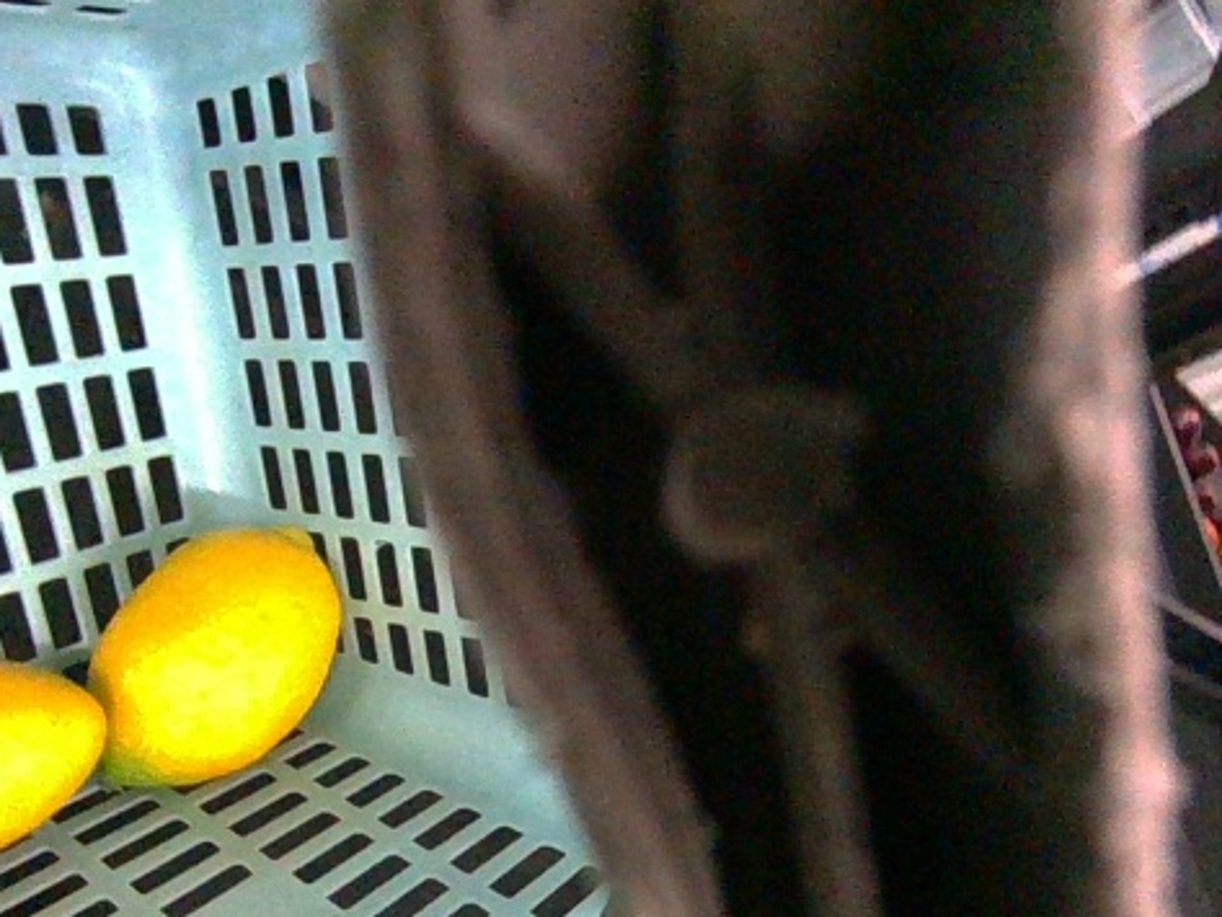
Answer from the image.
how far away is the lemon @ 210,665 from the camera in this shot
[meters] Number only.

0.280

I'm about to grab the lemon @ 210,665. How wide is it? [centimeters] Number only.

6.7

